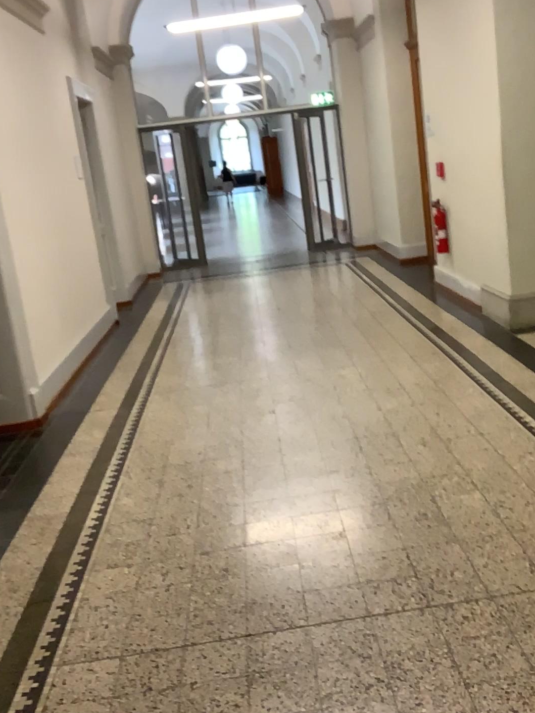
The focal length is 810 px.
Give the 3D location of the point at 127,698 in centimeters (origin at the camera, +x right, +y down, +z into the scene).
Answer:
(-40, 99, 243)

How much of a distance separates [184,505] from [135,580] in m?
0.63

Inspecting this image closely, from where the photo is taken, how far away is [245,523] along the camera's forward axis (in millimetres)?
3419

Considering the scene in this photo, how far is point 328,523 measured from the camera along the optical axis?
332cm

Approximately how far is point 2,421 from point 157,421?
0.92m

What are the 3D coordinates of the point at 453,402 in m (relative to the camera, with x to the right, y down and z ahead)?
(1.04, 0.26, 4.50)

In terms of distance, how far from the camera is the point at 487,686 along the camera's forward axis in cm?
224

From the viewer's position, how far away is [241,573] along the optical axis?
3.03 m

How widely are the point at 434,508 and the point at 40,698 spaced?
1.63 meters

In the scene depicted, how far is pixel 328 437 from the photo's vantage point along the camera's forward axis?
14.0 ft

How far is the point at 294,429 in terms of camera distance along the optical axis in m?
4.44

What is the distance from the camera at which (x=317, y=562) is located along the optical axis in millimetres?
3030

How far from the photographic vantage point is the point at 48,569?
3269 mm

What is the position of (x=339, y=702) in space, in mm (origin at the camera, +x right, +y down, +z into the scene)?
(200, 948, 2275)

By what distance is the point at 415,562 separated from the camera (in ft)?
9.61
